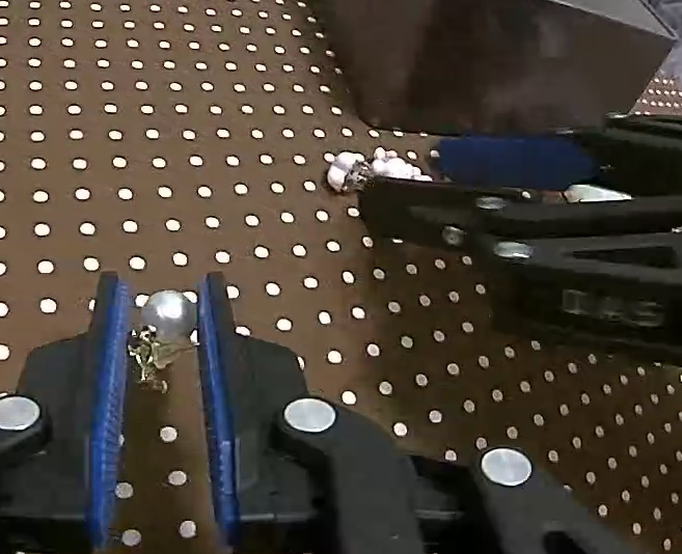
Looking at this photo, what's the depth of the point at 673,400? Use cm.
21.5 cm.
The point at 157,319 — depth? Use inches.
Looks like 5.0 in.
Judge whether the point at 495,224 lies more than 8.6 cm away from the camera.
yes
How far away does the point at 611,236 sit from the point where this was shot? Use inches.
I'd say 5.7 in.
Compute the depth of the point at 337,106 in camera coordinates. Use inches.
That's 9.2 in.
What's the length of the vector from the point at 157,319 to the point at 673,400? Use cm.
Estimated: 19.0 cm.
